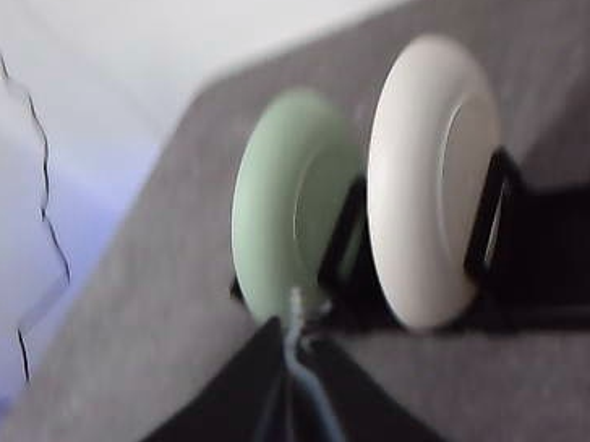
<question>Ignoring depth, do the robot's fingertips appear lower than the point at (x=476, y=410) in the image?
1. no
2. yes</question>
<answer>1</answer>
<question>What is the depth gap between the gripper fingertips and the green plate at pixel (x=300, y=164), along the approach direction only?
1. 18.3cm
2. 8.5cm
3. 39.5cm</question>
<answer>3</answer>
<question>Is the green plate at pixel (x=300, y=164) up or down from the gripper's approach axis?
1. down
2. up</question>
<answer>1</answer>
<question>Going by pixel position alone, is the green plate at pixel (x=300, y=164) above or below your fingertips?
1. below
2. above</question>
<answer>2</answer>
